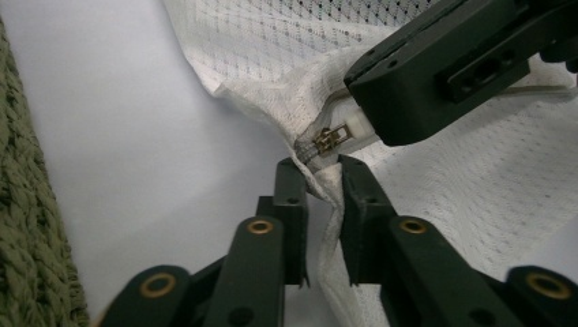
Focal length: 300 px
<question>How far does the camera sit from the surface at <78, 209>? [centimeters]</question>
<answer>The depth is 11.3 cm.</answer>
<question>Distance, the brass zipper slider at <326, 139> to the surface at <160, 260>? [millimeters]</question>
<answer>The distance is about 75 mm.</answer>
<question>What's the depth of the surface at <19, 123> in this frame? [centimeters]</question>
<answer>That's 10.9 cm.</answer>
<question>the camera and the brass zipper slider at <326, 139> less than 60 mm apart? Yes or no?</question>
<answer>No</answer>
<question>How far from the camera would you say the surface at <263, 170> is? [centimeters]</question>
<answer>Its depth is about 13.5 cm.</answer>
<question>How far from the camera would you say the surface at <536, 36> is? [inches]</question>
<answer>The camera is 2.6 in from the surface at <536, 36>.</answer>
